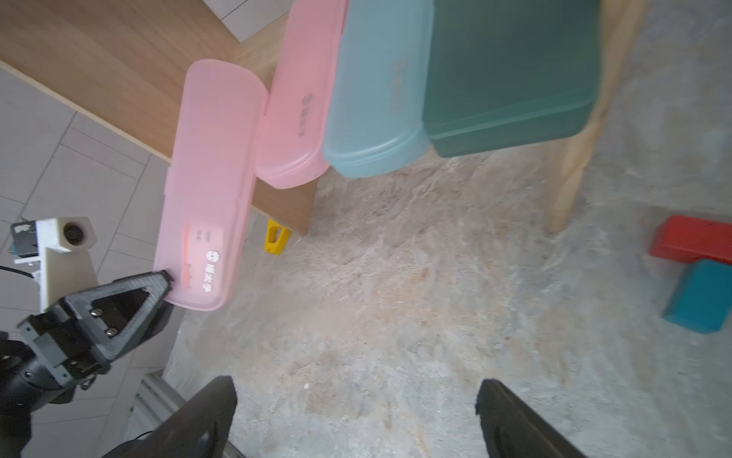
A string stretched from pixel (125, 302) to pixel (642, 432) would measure 47.6 cm.
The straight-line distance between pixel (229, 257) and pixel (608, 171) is 41.0 cm.
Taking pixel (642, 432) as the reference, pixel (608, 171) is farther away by 6.7 cm.
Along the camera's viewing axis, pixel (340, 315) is 40.5 cm out.
